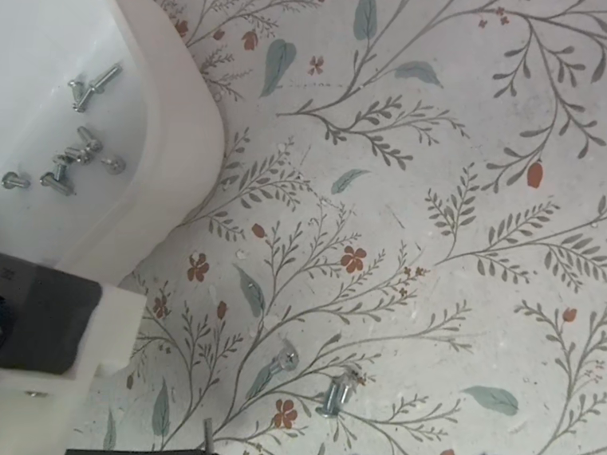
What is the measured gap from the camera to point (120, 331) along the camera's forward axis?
0.23 metres

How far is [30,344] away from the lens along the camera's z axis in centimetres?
21.3

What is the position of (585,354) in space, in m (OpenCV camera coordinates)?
(0.123, 0.052, 0.218)

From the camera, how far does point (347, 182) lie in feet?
0.94

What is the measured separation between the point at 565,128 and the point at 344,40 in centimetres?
12.8

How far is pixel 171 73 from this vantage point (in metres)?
0.29

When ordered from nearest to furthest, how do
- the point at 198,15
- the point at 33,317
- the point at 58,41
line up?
1. the point at 33,317
2. the point at 198,15
3. the point at 58,41

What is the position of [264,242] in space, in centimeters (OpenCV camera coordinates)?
(-1.9, 0.7, 31.6)

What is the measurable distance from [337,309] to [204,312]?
9.0cm

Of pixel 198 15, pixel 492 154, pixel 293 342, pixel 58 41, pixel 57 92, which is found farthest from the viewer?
pixel 57 92

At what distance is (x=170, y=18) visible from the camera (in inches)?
13.47

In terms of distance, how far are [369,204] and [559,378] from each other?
0.396 ft

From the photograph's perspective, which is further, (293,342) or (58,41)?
(58,41)

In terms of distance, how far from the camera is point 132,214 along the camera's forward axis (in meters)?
0.29

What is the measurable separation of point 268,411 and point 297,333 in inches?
1.75

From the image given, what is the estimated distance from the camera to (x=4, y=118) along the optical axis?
1.360ft

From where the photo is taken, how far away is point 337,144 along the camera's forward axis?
0.29 meters

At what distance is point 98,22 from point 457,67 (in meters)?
0.24

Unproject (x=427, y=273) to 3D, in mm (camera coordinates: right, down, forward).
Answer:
(63, 21, 260)

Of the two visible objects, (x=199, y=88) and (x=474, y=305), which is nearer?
(x=474, y=305)

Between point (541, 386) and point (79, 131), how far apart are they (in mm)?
325

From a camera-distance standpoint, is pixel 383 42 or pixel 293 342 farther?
pixel 293 342

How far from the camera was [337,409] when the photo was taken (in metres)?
0.28
